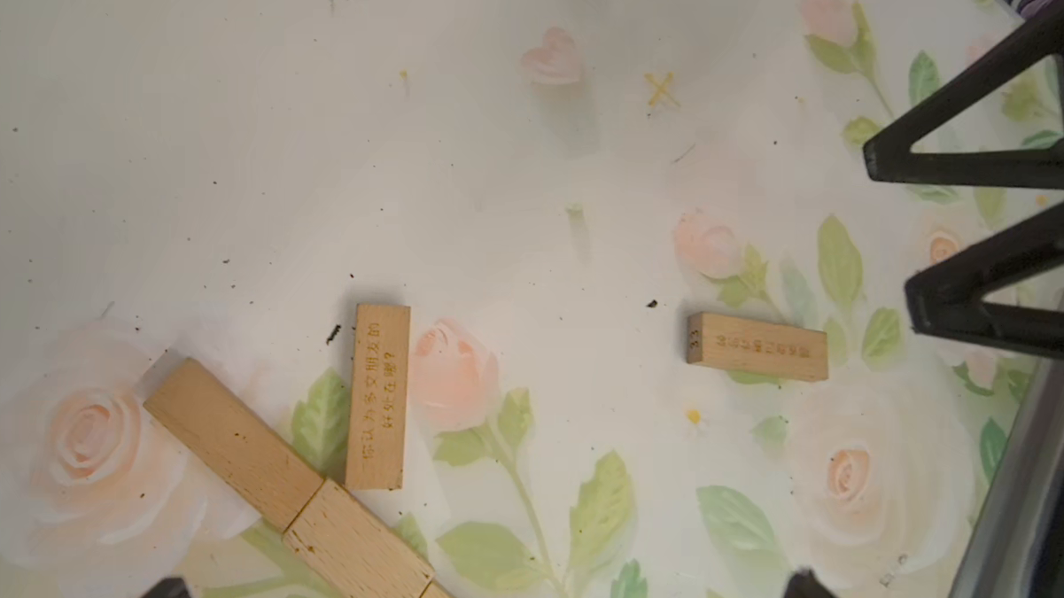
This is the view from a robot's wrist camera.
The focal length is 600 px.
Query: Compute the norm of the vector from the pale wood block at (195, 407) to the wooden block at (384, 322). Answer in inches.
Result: 3.3 inches
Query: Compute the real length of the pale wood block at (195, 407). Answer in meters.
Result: 0.075 meters
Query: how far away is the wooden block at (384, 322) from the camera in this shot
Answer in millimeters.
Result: 271 millimeters
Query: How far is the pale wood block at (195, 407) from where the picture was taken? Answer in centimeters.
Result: 24.5 centimeters
